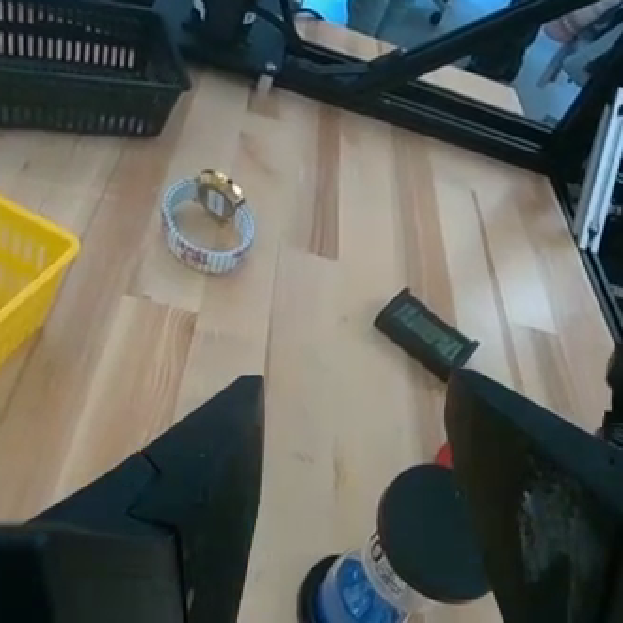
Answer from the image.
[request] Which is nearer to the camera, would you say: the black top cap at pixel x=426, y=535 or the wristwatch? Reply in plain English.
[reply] Going with the black top cap.
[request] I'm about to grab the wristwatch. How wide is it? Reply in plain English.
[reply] My estimate is 56mm.
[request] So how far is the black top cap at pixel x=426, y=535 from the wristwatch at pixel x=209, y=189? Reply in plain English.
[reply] Around 268mm.
